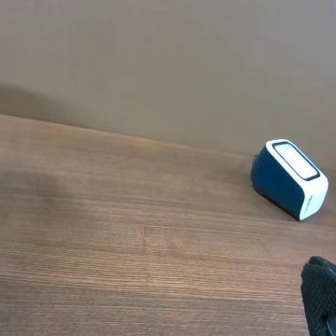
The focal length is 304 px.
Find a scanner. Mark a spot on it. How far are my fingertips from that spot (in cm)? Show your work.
Where the fingertips would meet: pixel (141, 275), depth ~ 9.5 cm
Scanner: pixel (291, 177), depth ~ 47.4 cm
Ahead = object depth - fingertip depth = 47.4 - 9.5 = 37.9 cm
Right of the fingertips ~ 23.2 cm
Down from the fingertips ~ -1.9 cm
Straight-line distance = sqrt(ahead**2 + right**2 + down**2) = sqrt(37.9**2 + 23.2**2 + (-1.9)**2) = 44.5 cm
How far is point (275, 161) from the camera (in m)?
0.49
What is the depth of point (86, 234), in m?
0.35
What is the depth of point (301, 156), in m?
0.52
